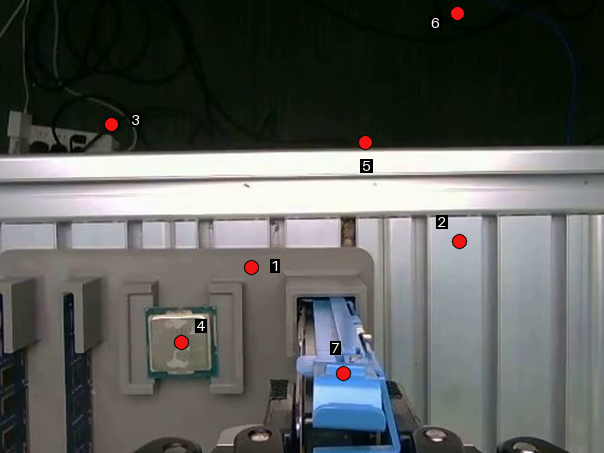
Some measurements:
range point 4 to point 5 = 89 cm
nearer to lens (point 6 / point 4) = point 4
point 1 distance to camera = 27 cm
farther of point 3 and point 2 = point 3
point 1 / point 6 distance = 102 cm
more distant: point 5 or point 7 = point 5
